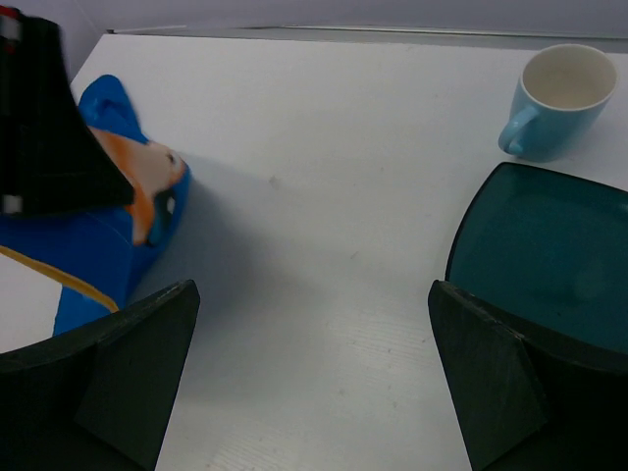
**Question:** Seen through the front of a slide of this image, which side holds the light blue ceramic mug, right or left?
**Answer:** Right

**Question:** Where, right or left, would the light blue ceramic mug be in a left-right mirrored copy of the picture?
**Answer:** Left

